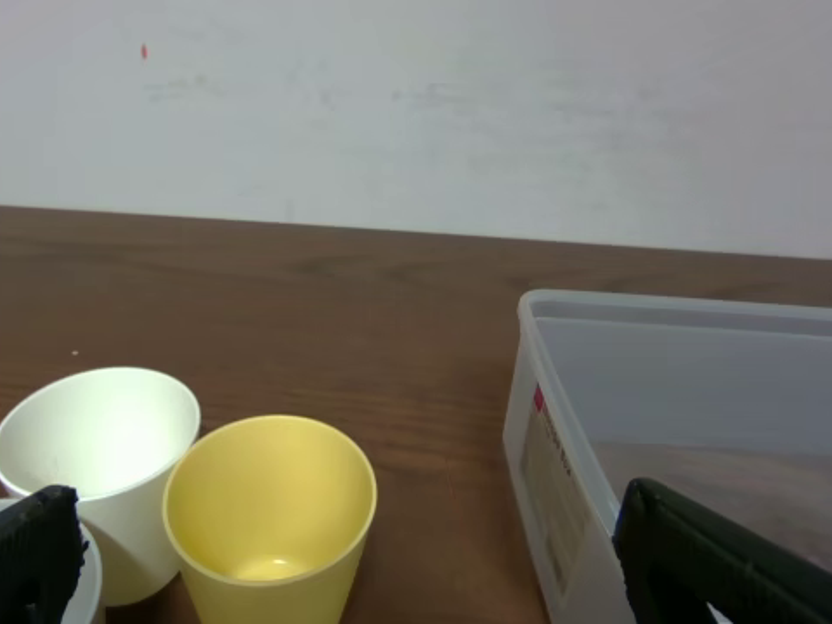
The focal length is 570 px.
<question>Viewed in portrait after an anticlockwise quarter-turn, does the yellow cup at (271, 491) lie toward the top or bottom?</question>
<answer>bottom</answer>
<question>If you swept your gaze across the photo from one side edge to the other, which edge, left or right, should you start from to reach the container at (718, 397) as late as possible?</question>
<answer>left</answer>
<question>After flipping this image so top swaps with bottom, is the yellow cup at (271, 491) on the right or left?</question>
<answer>left</answer>
